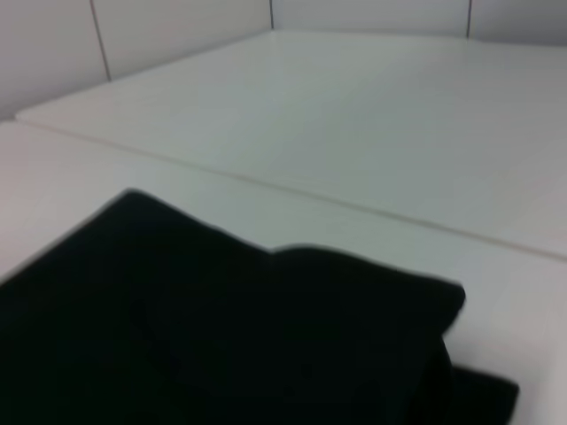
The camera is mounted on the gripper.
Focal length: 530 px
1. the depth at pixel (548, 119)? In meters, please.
0.548 m.
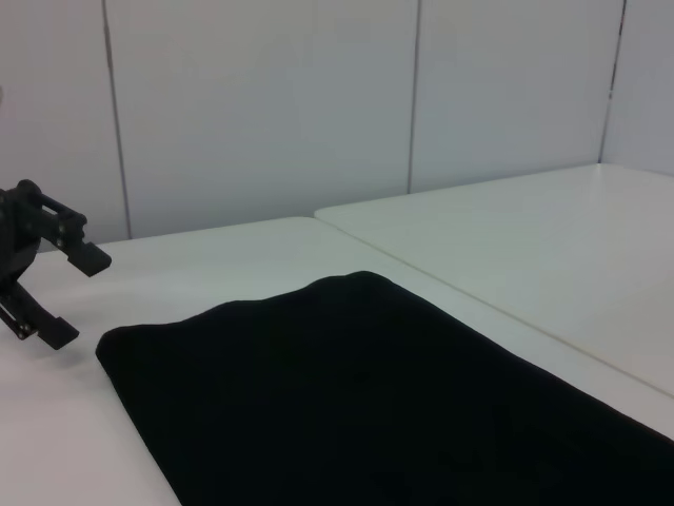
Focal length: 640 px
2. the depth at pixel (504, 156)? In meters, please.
1.026 m.
